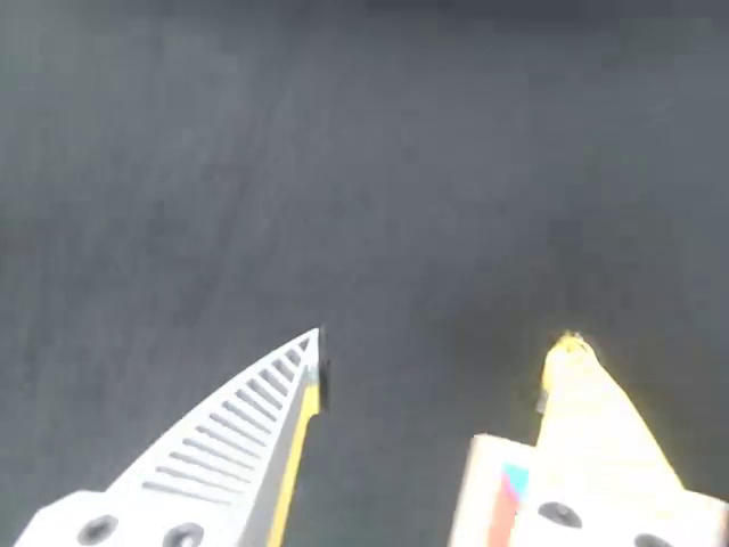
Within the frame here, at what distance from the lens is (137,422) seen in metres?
0.22

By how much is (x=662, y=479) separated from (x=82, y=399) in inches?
8.59

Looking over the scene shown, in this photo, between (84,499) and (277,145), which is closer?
(84,499)

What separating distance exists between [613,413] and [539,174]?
0.18m

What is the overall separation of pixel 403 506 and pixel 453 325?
0.279 feet

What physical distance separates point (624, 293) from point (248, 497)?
22.8cm

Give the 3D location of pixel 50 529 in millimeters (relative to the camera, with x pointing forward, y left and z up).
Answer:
(70, 41, -36)

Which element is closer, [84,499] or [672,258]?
[84,499]

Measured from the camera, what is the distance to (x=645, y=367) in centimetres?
24.7

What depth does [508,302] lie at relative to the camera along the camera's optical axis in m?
0.25

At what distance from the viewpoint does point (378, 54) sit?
10.21 inches

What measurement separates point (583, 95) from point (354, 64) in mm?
117

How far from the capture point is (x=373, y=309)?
245mm

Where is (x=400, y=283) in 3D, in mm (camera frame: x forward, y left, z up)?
(247, -23, -8)

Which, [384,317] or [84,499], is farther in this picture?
[384,317]

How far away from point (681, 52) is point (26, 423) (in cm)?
36.3

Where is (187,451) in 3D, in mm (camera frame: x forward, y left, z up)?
(89, 28, -31)

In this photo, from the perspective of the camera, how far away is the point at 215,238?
0.24 metres

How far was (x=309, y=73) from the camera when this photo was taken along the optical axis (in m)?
0.26

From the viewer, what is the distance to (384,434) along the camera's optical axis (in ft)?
0.78

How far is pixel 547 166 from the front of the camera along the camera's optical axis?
0.847 ft
